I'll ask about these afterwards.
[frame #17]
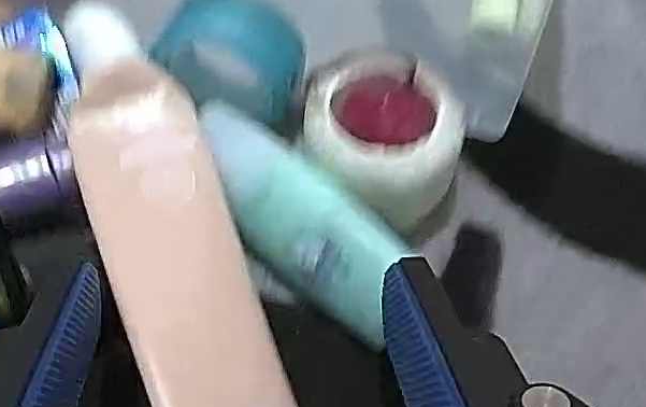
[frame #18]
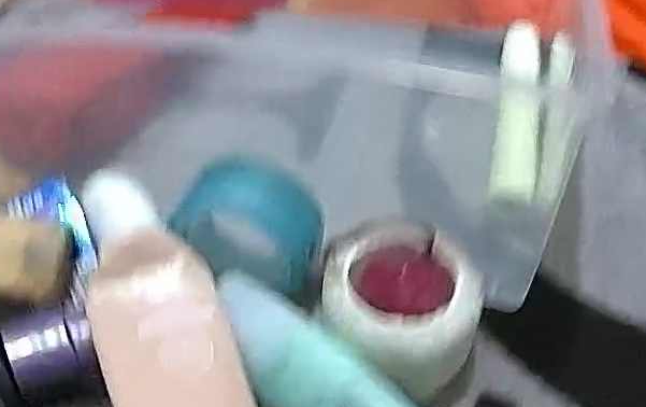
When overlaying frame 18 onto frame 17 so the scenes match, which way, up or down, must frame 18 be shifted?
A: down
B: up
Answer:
B
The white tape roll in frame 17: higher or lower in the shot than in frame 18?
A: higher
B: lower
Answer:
A
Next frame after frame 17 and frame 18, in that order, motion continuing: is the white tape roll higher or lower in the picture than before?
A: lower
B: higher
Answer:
A
